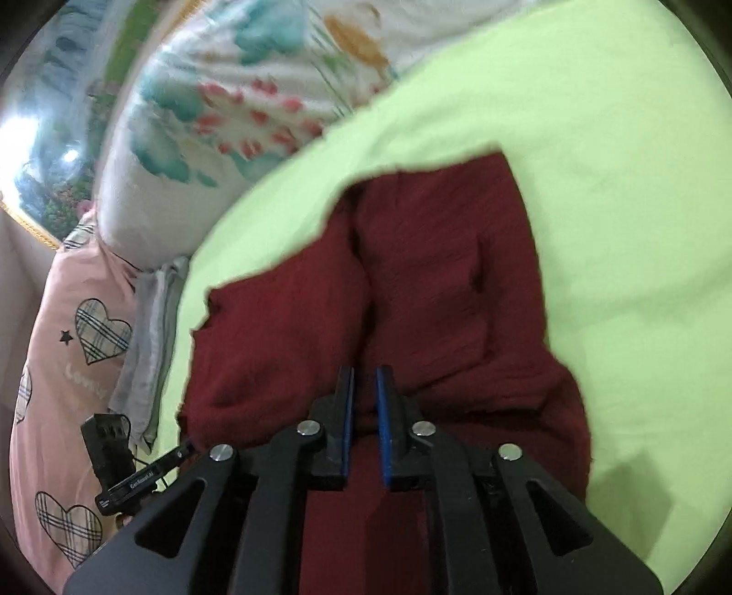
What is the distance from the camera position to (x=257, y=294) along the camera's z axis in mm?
286

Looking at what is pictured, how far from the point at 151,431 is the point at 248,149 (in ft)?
2.03

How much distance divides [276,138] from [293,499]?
0.50 meters

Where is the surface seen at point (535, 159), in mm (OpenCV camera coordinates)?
(113, -93, 141)

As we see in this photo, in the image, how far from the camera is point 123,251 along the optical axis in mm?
602

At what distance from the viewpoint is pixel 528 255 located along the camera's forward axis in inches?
4.67

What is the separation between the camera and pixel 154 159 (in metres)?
0.39

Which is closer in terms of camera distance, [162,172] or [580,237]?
[580,237]

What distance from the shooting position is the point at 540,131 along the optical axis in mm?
143

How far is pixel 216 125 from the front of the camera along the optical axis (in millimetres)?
365

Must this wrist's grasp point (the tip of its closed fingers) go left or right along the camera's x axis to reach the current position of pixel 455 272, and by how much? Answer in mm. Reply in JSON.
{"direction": "right", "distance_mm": 46}

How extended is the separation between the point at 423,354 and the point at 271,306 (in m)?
0.16

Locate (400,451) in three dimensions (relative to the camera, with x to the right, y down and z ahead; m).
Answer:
(0.011, 0.044, 0.073)

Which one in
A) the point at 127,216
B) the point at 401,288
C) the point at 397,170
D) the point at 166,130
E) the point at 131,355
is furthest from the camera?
the point at 131,355

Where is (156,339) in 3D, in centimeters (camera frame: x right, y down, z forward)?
(-48.6, 9.0, 53.2)

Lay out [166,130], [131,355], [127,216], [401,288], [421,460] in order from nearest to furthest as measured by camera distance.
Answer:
1. [421,460]
2. [401,288]
3. [166,130]
4. [127,216]
5. [131,355]

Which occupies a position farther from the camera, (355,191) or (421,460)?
(355,191)

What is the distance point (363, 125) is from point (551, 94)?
0.801 feet

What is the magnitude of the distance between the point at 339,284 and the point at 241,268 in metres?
0.27

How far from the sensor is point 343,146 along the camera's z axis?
33.6 cm

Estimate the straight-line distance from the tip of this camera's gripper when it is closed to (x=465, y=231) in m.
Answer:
0.10

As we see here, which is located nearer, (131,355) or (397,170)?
(397,170)

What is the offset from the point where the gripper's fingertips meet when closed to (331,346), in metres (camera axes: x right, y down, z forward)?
(-0.020, -0.009, 0.041)

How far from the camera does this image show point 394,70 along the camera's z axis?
0.30 metres

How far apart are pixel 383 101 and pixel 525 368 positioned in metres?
0.36

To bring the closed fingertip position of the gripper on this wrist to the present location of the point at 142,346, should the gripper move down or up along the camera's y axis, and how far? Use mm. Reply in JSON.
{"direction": "down", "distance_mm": 88}

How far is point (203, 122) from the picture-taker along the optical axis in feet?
1.16
